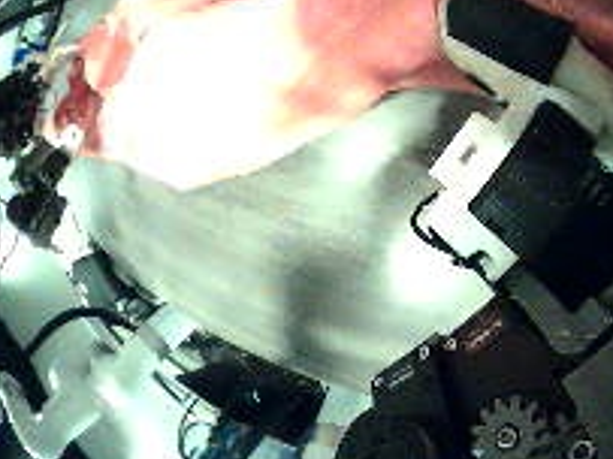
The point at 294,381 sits 50.6 cm from the camera.
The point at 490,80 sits 8.9 cm from the camera.
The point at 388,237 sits 16.6 cm from the camera.
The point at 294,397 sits 47.4 cm from the camera.
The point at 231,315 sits 32.2 cm from the camera.
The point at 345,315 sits 22.4 cm from the camera.
